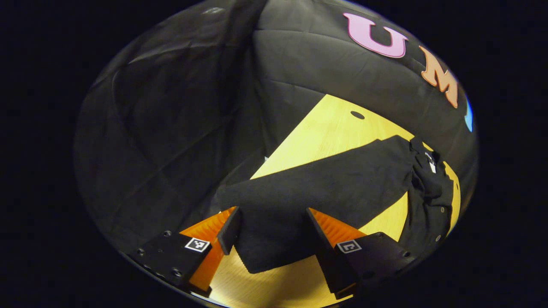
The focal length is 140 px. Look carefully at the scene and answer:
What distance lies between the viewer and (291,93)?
614 millimetres

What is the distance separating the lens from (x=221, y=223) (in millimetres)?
99

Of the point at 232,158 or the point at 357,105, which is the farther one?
the point at 232,158

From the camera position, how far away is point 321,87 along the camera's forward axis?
1.744ft

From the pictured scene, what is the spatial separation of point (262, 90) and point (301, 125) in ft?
1.667

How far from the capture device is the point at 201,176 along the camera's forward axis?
0.504m

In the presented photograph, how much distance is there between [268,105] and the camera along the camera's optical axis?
0.719m

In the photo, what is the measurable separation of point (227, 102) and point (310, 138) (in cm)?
42.1

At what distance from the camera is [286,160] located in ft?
0.704

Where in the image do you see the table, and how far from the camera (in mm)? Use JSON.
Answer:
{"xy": [325, 137], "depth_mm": 270}

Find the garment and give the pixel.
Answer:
[428,192]

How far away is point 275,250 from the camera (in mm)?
108

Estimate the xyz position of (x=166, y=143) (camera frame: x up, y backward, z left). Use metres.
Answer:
(0.042, -0.324, 0.336)

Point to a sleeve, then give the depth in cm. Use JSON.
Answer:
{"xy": [274, 239], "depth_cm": 11.9}

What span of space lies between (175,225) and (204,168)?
1.119ft

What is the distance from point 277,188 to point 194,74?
0.448 meters

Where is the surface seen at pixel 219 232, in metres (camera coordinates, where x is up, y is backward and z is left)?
(-0.067, -0.083, 0.042)

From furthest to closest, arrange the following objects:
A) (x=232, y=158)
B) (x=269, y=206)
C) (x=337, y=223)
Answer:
(x=232, y=158) > (x=269, y=206) > (x=337, y=223)

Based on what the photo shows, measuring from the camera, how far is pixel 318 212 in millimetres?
124

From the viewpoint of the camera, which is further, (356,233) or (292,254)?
(292,254)
